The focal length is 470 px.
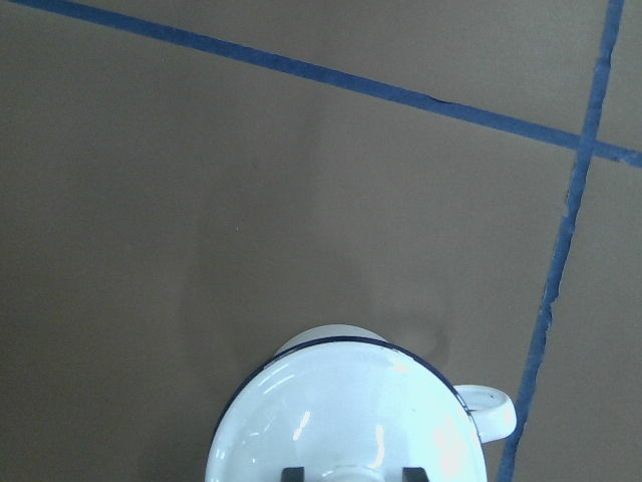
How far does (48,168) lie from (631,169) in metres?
0.363

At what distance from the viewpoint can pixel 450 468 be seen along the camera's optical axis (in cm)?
16.9

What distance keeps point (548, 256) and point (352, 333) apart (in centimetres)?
13.1

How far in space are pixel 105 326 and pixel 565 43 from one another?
0.336 meters

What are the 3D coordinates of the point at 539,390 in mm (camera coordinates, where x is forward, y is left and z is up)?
(285, -134, -90)

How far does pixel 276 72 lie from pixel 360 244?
0.392 feet

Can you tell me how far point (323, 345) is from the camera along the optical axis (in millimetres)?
183

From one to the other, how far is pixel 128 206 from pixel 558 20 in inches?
11.55

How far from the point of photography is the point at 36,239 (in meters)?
0.286

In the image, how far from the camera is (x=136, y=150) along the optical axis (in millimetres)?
289

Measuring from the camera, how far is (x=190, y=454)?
28.2 centimetres

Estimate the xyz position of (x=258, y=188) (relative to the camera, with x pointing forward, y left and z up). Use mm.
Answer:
(289, 39, 34)

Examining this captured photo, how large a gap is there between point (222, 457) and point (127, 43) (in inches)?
9.88

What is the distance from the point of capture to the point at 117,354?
284 millimetres

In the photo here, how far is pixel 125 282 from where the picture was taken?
0.285 meters

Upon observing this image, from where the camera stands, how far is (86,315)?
284 millimetres

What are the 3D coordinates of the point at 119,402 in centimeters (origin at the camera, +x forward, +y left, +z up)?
(28.3, 12.2, -9.7)

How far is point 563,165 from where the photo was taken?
0.950 ft
